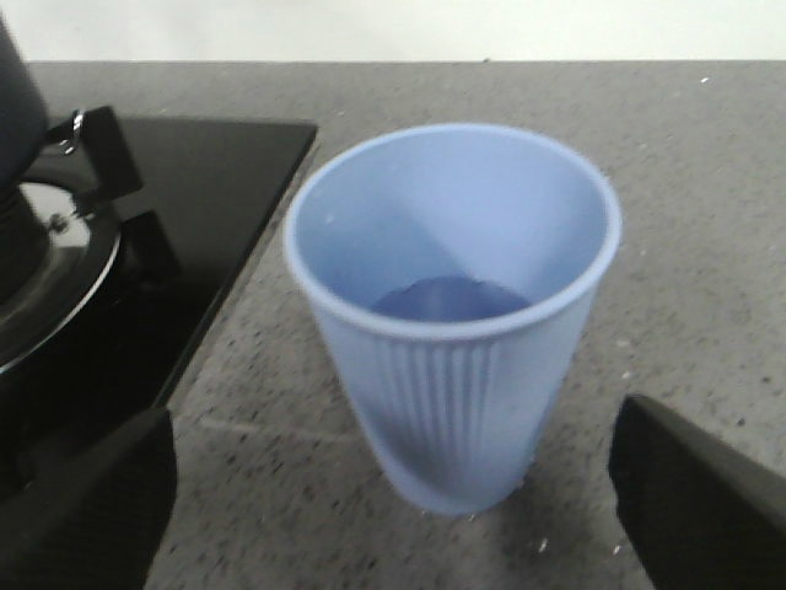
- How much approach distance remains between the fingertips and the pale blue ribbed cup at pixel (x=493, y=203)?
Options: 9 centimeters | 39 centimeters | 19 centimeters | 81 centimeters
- 9 centimeters
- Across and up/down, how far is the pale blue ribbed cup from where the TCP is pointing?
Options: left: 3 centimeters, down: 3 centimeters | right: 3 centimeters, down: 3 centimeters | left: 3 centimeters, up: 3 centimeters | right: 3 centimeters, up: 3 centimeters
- right: 3 centimeters, up: 3 centimeters
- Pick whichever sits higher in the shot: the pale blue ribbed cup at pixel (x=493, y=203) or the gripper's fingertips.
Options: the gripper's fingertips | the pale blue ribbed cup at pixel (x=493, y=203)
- the pale blue ribbed cup at pixel (x=493, y=203)
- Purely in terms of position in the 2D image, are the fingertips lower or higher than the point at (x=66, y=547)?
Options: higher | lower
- higher
